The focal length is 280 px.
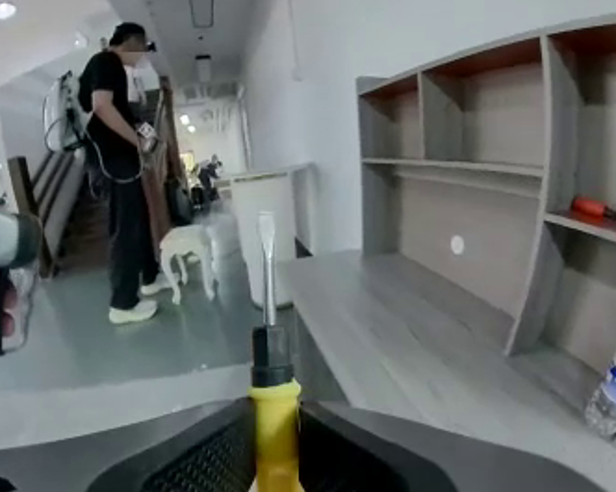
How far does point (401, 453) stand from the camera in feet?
0.210

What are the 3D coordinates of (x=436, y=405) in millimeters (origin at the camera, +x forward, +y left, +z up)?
(379, -204, -242)

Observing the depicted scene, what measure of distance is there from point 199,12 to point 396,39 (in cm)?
222.1

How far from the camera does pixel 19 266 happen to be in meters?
0.089

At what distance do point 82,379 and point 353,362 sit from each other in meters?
1.302

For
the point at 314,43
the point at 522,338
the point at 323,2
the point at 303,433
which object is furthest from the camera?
the point at 314,43

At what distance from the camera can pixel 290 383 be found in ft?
0.338

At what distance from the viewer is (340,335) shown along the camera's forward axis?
57.5 cm

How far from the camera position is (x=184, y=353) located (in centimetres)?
120.3

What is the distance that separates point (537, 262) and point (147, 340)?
1.589m

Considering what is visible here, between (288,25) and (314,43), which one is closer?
(314,43)

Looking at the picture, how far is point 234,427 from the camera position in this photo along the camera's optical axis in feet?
0.279

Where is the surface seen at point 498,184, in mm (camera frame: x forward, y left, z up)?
(570, -427, 139)

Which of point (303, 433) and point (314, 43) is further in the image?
point (314, 43)

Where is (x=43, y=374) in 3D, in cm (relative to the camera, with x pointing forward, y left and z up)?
(96.8, 132.8, -64.5)

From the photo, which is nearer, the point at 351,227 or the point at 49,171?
the point at 351,227

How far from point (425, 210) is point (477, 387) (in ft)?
1.827

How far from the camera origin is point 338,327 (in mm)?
603

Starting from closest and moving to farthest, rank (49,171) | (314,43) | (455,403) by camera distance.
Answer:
(455,403), (314,43), (49,171)

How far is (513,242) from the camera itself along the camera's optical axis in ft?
1.841

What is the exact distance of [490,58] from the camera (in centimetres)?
44.6

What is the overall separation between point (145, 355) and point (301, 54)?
1974mm

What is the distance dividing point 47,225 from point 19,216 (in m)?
3.408
